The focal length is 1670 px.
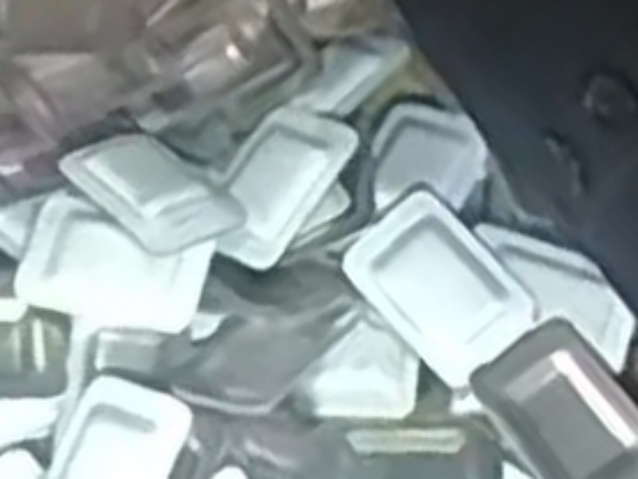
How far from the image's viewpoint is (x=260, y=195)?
373 millimetres

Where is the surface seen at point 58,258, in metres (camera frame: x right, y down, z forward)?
(-0.057, 0.004, 0.365)

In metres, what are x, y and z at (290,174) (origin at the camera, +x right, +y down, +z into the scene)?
(-0.006, -0.015, 0.374)

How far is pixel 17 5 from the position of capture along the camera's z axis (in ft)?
1.319

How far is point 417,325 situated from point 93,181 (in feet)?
0.254

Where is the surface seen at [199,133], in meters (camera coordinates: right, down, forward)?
(-0.028, -0.025, 0.393)

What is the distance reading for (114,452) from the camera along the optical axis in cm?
35.3

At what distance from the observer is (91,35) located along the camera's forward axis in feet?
1.313

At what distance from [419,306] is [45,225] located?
0.275 ft

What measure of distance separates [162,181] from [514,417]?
0.091 m

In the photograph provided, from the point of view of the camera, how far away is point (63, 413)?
359 mm

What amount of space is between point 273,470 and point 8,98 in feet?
0.370

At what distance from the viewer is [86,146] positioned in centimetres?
38.1

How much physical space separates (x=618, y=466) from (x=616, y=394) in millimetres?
15

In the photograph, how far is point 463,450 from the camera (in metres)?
0.352

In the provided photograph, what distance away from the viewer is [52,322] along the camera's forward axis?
36.5 cm

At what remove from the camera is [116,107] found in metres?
0.394
